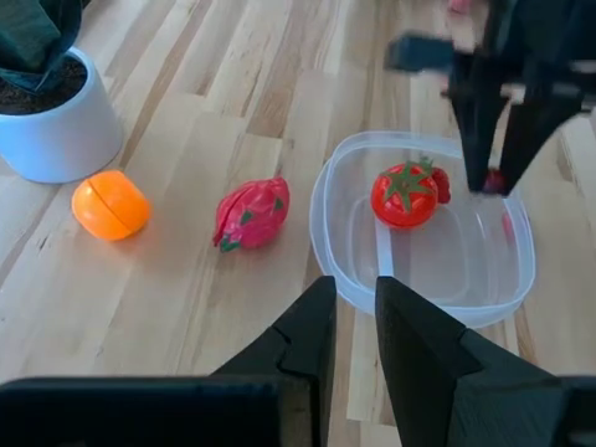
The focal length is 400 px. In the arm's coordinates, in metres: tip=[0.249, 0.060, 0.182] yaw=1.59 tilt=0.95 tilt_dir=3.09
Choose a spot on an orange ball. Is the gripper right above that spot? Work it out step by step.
Orange ball: pixel (112, 206)
Spot straight below the gripper: (313, 420)
Error right in the picture: about -0.151 m
Error up in the picture: about 0.132 m
Picture right, in the arm's axes = (cos(yaw), sin(yaw)) = (cos(1.59), sin(1.59)) = (-0.019, 1.000)
Picture up, in the arm's axes = (-sin(yaw), cos(yaw)) = (-1.000, -0.019)
Move = error right * picture right + error up * picture up = -0.151 * (-0.019, 1.000) + 0.132 * (-1.000, -0.019) = (-0.129, -0.154) m
New position = tip + move = (0.249, 0.060) + (-0.129, -0.154) = (0.120, -0.094) m
Length of the move = sqrt((-0.129)^2 + (-0.154)^2) = 0.201 m
Lined up (within 0.02 m)? 0.201 >= 0.02, so no
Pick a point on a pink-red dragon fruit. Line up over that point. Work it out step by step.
Pink-red dragon fruit: pixel (251, 214)
Spot straight below the gripper: (313, 420)
Error right in the picture: about -0.051 m
Error up in the picture: about 0.133 m
Picture right, in the arm's axes = (cos(yaw), sin(yaw)) = (cos(1.59), sin(1.59)) = (-0.019, 1.000)
Picture up, in the arm's axes = (-sin(yaw), cos(yaw)) = (-1.000, -0.019)
Move = error right * picture right + error up * picture up = -0.051 * (-0.019, 1.000) + 0.133 * (-1.000, -0.019) = (-0.132, -0.054) m
New position = tip + move = (0.249, 0.060) + (-0.132, -0.054) = (0.117, 0.006) m
Length of the move = sqrt((-0.132)^2 + (-0.054)^2) = 0.143 m
Lined up to begin with (within 0.02 m)? 0.143 >= 0.02, so no
